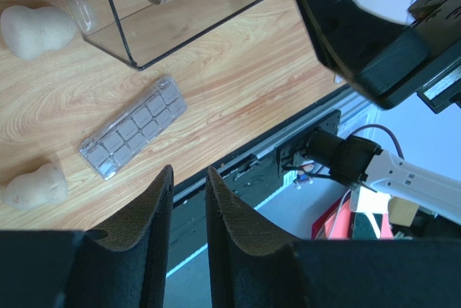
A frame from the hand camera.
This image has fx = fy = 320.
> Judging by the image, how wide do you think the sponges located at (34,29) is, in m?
0.036
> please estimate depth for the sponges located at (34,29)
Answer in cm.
23.5
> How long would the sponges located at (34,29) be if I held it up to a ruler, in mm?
54
